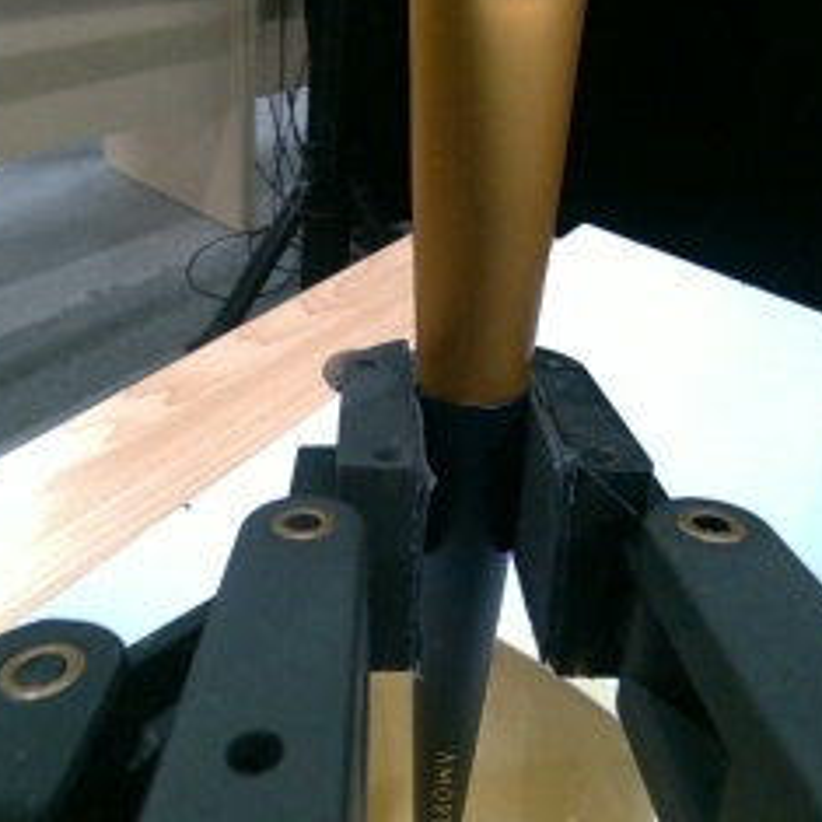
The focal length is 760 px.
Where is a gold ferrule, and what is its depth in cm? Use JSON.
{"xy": [498, 29], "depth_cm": 6.7}
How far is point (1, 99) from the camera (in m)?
1.388
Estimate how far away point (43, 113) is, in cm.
146.0
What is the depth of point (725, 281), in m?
0.523
